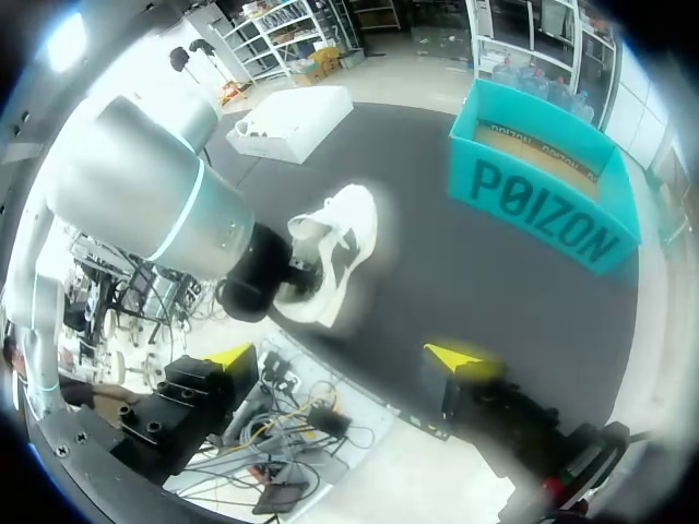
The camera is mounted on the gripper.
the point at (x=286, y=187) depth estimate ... 58.9 centimetres
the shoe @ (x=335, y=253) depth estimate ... 35.3 centimetres
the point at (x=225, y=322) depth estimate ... 145.0 centimetres
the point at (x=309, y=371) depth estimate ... 102.8 centimetres
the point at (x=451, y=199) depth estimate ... 42.1 centimetres
